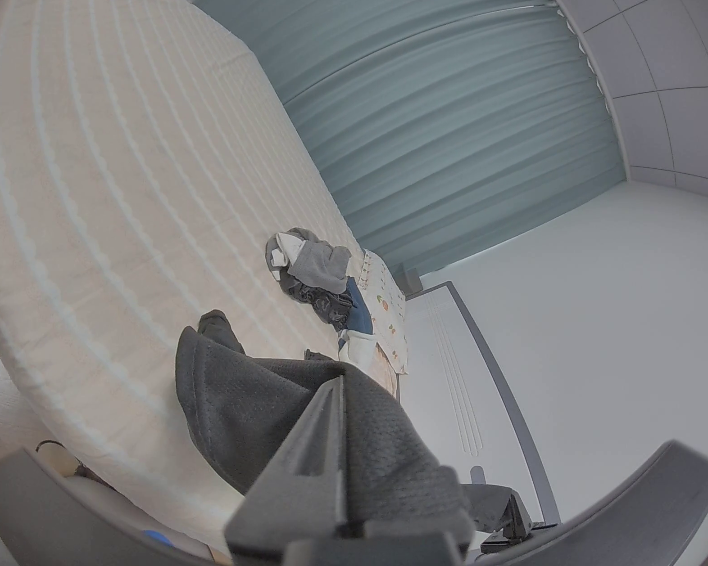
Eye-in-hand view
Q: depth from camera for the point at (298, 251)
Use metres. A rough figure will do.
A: 0.5 m, roughly.
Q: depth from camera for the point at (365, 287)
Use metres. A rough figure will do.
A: 1.1 m, roughly.
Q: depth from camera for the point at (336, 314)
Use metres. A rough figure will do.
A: 0.7 m, roughly.
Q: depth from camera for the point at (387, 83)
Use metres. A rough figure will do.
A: 1.3 m, roughly.
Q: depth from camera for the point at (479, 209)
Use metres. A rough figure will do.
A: 1.6 m, roughly.
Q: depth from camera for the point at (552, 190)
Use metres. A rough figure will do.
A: 1.4 m, roughly.
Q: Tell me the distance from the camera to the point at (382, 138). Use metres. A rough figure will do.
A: Approximately 1.5 m.
